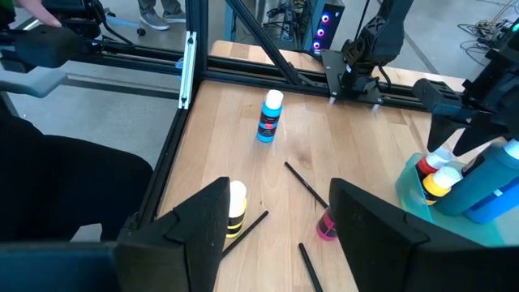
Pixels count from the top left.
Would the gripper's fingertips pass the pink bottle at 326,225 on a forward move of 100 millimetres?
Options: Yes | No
No

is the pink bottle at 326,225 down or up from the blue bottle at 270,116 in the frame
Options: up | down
down

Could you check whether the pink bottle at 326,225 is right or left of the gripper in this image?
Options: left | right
right

